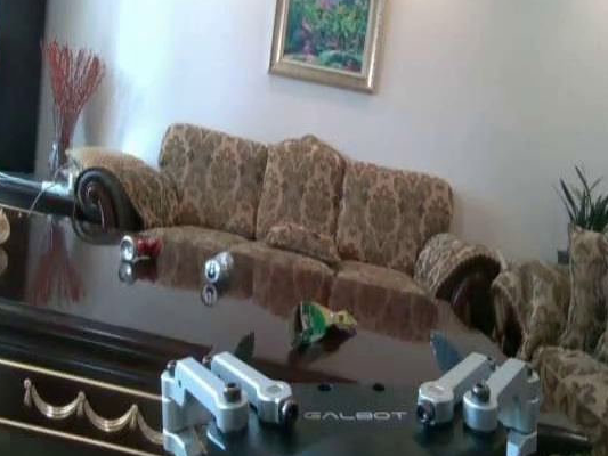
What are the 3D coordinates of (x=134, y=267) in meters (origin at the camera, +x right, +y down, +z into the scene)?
(-0.484, 0.083, 1.079)

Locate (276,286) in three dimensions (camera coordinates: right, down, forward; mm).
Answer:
(-84, 136, 1169)

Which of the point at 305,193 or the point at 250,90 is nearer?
the point at 305,193

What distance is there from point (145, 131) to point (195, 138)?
0.600 m

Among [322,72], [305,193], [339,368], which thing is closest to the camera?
[339,368]

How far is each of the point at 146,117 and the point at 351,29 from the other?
1.673 meters

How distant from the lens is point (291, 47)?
2.788 metres

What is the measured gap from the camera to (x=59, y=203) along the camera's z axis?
7.012ft

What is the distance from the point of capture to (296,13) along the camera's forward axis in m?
2.763

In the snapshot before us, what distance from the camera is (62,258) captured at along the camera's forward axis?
104.3 cm

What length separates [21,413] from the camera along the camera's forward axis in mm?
788

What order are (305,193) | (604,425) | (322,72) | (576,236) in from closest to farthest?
(604,425), (576,236), (305,193), (322,72)

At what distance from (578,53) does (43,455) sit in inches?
137.30

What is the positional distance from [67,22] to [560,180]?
388.7cm

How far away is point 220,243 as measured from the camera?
209.0cm

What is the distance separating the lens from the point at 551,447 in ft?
2.143

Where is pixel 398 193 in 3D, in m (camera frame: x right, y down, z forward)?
(0.639, -0.180, 2.437)

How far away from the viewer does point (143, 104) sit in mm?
2927

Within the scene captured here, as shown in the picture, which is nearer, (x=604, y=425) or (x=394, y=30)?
(x=604, y=425)

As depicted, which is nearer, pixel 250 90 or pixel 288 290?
pixel 288 290

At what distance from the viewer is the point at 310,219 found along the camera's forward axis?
2474 millimetres

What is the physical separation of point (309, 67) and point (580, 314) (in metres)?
2.104

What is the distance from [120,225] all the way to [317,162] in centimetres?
123.6
